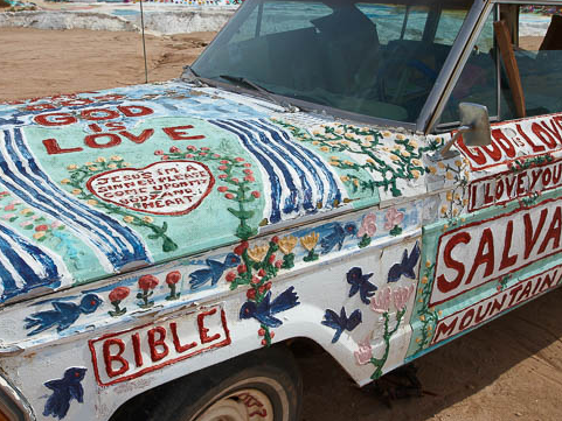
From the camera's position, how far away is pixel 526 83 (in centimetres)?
276

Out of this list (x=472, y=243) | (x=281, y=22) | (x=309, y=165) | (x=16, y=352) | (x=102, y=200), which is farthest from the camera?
(x=281, y=22)

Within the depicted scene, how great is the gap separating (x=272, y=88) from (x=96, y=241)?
149 cm

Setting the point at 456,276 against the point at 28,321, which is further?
the point at 456,276

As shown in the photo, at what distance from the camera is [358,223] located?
1.91 metres

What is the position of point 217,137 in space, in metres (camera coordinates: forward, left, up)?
(2.08, 0.23, 0.27)

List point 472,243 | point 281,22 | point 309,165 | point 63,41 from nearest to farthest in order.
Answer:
point 309,165 → point 472,243 → point 281,22 → point 63,41

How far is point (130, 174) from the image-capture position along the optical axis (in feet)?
5.77

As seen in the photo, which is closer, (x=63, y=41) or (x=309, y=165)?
(x=309, y=165)

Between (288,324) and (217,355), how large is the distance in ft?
0.84

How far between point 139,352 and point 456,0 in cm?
193

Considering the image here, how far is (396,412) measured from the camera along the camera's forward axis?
2.85 metres

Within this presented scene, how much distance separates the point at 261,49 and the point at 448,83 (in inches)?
41.5

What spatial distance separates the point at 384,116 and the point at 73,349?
1.51m

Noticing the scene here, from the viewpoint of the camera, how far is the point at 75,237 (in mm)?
1431

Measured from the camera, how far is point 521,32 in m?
3.10

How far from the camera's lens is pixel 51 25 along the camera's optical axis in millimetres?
17286

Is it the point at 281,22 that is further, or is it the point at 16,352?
the point at 281,22

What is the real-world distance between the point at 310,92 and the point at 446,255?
36.5 inches

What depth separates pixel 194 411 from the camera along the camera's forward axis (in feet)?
5.61

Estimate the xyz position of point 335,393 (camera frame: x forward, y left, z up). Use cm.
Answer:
(293, -27, -92)

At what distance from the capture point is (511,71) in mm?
2640

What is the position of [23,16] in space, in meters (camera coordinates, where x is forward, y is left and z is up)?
(17.34, 8.00, 6.03)
